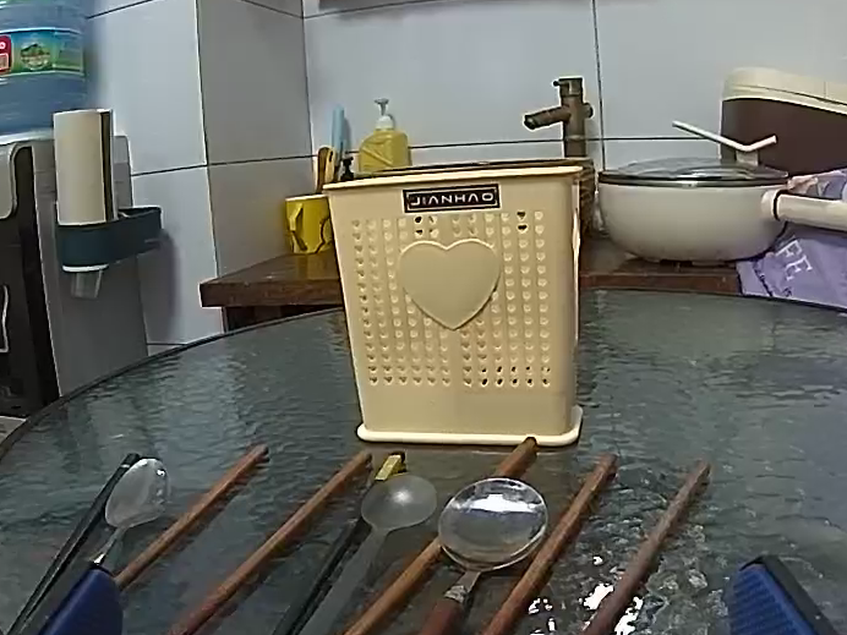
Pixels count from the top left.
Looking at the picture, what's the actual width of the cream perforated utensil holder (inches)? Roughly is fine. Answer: 5
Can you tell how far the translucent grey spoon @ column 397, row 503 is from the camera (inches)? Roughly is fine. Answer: 14
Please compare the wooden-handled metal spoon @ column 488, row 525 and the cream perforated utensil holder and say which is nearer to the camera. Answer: wooden-handled metal spoon
